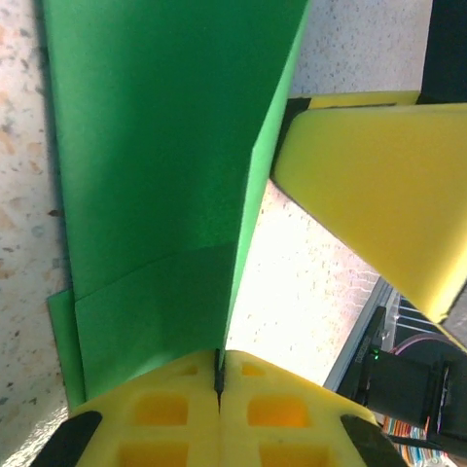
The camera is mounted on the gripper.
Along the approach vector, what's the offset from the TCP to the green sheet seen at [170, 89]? 0.023 m ahead.
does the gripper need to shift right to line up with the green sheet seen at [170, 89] no
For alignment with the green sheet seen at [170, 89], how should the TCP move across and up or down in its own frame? You'd move 0.012 m left and 0.063 m up.
